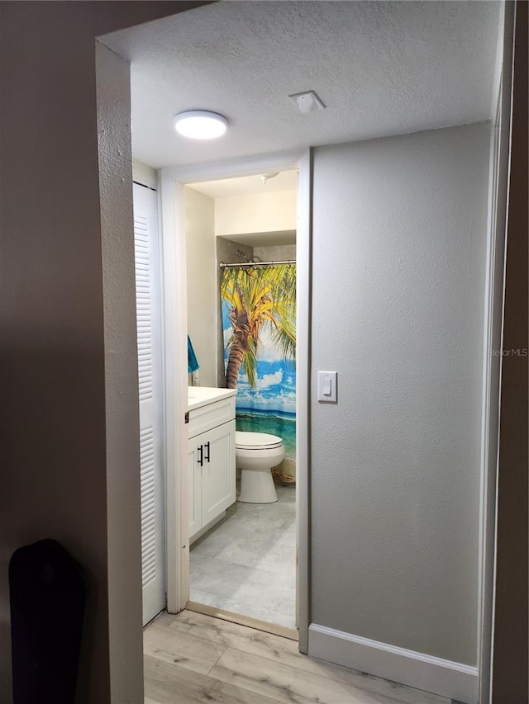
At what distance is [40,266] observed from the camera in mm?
1244

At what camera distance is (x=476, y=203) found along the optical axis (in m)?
1.64

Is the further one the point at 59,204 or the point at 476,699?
the point at 476,699

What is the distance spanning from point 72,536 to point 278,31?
1.39 metres

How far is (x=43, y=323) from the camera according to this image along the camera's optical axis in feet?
4.10

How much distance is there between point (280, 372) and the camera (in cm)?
381

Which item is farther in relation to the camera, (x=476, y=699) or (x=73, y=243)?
(x=476, y=699)

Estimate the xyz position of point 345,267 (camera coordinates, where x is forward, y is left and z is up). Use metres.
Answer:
(1.84, -0.33, 0.34)

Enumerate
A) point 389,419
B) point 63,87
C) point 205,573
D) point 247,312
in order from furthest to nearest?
point 247,312, point 205,573, point 389,419, point 63,87

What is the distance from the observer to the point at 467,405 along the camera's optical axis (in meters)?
1.69

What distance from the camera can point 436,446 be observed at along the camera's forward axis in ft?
5.73

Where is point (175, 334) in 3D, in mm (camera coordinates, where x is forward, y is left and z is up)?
(2215, 433, 85)

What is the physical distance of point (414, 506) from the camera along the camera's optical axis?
5.86 feet

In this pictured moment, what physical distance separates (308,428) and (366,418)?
0.82ft

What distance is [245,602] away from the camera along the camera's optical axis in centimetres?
232

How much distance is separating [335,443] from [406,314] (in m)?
0.60

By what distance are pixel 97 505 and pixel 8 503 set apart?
349 millimetres

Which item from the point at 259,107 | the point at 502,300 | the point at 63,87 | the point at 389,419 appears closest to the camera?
the point at 502,300

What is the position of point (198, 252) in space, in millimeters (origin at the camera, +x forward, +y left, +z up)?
(3537, 511, 772)

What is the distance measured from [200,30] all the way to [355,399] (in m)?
1.34

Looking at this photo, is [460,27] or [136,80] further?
[136,80]

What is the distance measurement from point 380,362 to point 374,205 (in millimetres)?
618

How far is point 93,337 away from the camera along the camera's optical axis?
1177 mm
